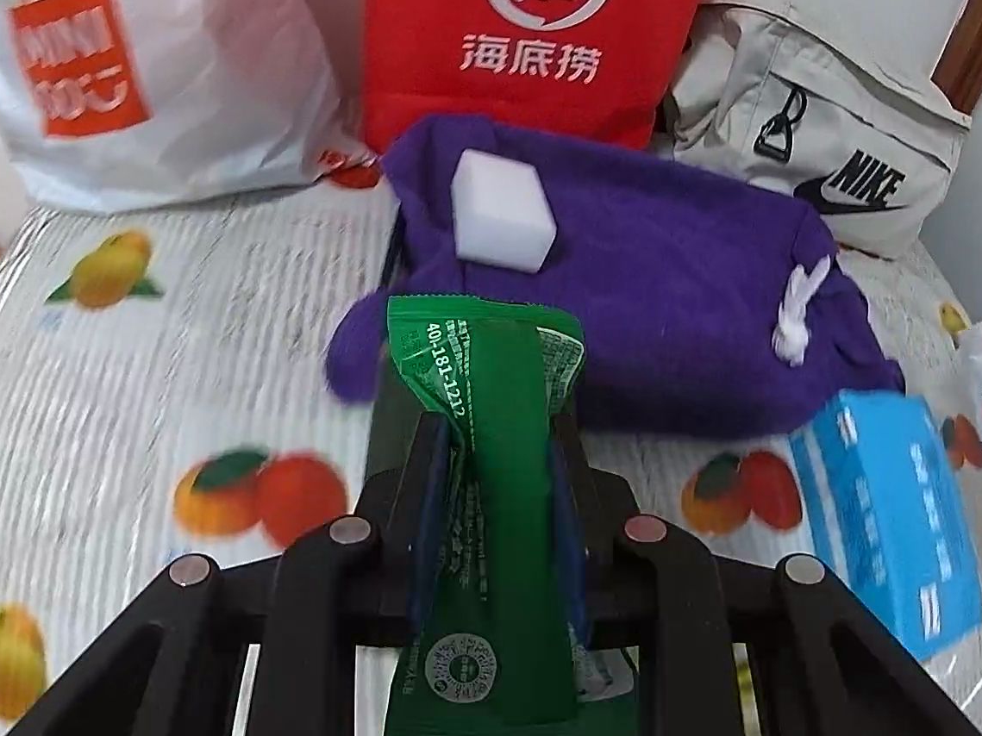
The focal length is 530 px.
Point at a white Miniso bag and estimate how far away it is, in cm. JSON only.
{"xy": [141, 24], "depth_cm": 18.8}
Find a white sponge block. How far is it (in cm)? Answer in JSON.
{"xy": [503, 209], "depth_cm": 29.5}
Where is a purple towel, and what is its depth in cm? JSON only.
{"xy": [616, 291], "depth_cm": 32.5}
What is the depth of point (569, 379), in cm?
13.5
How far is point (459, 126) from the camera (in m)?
0.357
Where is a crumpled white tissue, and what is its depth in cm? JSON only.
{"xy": [797, 317], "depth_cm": 30.5}
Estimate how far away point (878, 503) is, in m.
0.194
